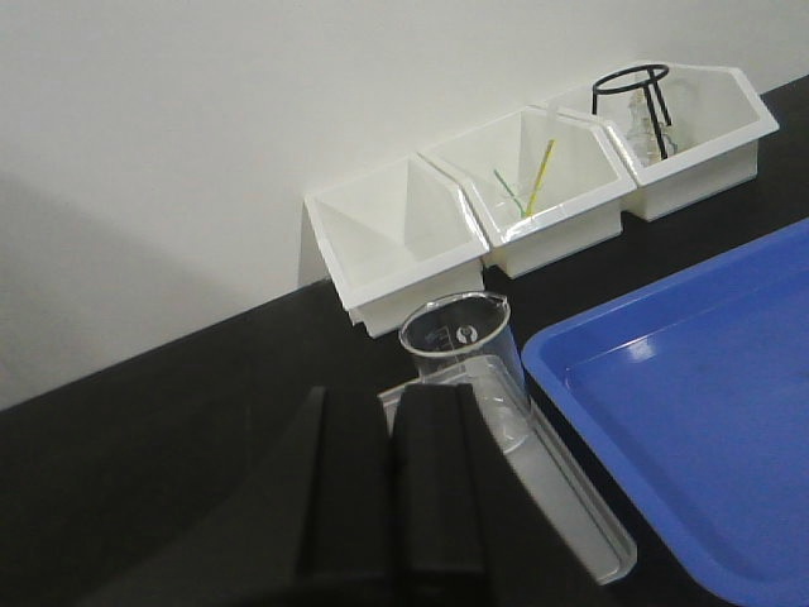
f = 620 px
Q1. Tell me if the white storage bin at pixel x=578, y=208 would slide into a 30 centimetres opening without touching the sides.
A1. yes

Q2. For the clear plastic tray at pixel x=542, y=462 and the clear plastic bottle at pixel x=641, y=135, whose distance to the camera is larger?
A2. It would be the clear plastic bottle.

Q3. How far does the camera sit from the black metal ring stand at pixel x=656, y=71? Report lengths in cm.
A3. Approximately 74.4 centimetres.

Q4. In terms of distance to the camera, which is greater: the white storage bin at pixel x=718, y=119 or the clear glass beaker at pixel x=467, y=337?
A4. I think the white storage bin.

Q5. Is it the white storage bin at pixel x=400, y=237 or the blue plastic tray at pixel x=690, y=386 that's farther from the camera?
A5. I'd go with the white storage bin.

